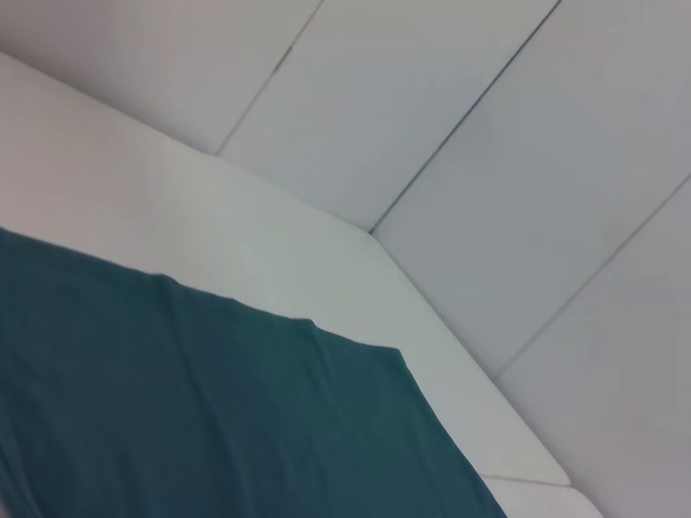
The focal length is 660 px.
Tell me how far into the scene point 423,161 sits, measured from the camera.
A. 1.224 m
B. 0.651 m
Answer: A
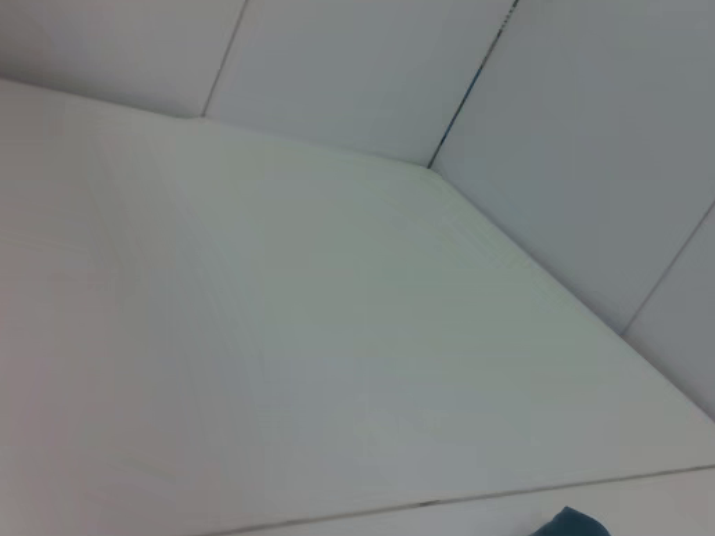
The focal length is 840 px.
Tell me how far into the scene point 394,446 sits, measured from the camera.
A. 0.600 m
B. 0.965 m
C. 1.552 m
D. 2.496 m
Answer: A
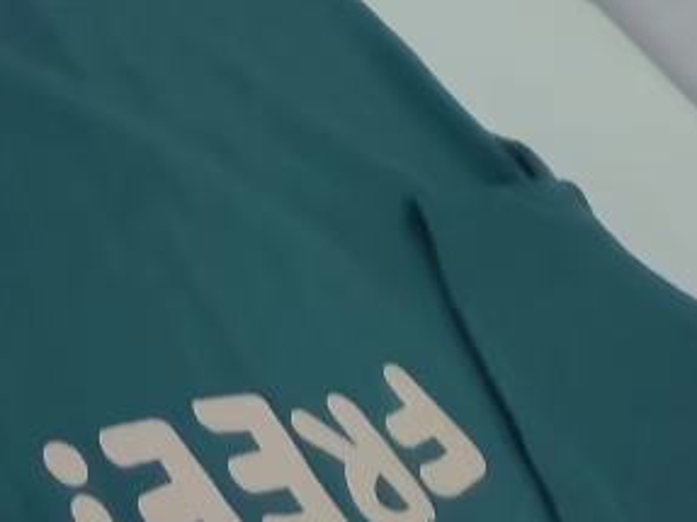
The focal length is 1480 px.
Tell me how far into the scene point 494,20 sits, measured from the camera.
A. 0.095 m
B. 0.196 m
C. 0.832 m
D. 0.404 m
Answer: C
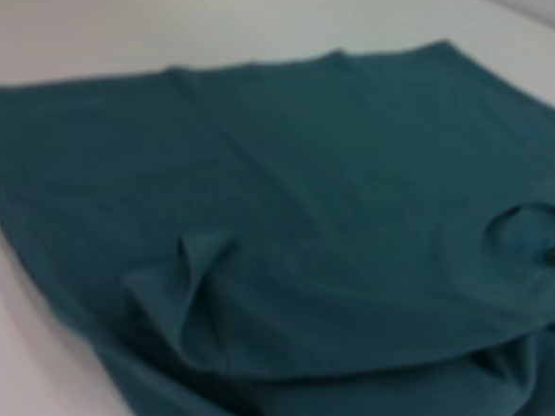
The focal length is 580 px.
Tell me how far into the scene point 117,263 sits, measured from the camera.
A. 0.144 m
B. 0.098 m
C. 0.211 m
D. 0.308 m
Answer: D
